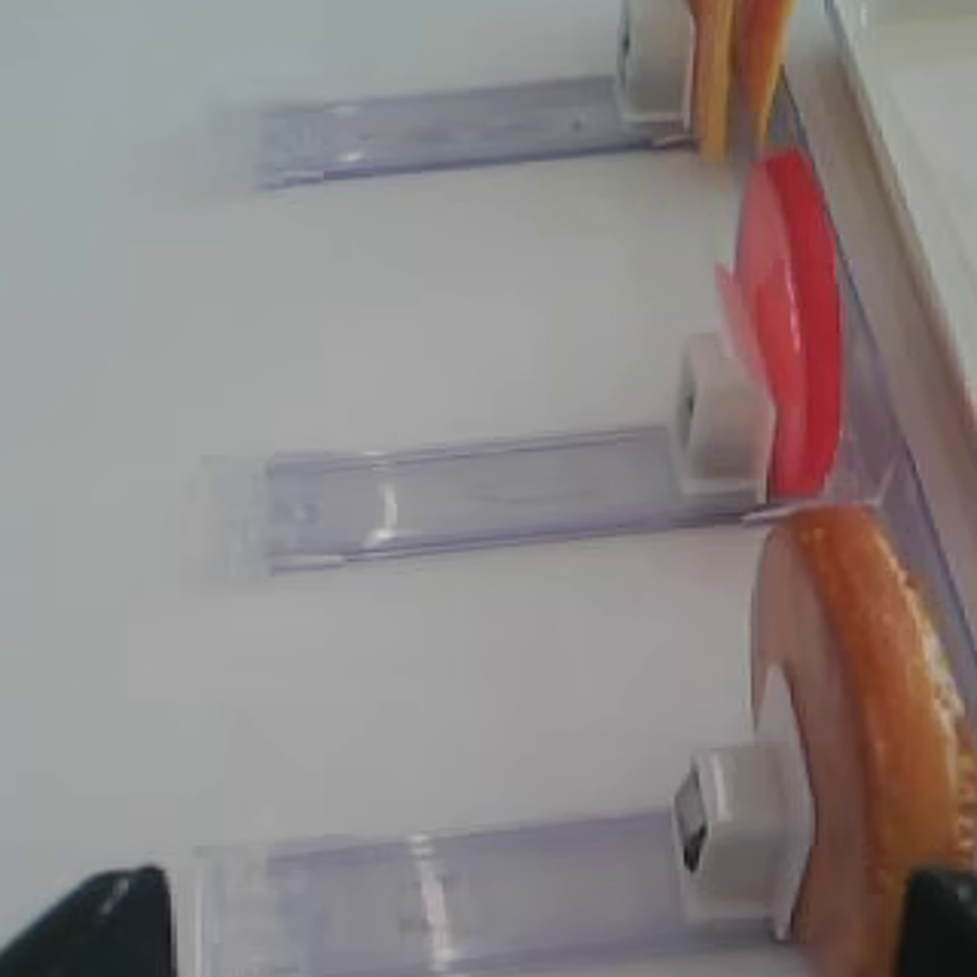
<question>Hey, is the hand aimed at the domed bun at (859, 758) to within about 4 centimeters?</question>
<answer>No</answer>
<question>Along the gripper's pointing direction, would the domed bun at (859, 758) lie beyond a 6.1 centimeters advance?</question>
<answer>Yes</answer>
<question>Does the end effector need a leftward or rightward shift to align with the spare tomato slice at (792, 322)? Tell me briefly.</question>
<answer>The spare tomato slice at (792, 322) lies to the gripper's right.</answer>
<question>Let me know the depth of the spare tomato slice at (792, 322). Tell me briefly.</question>
<answer>Looking through the camera, the spare tomato slice at (792, 322) is about 33.3 centimeters away.</answer>
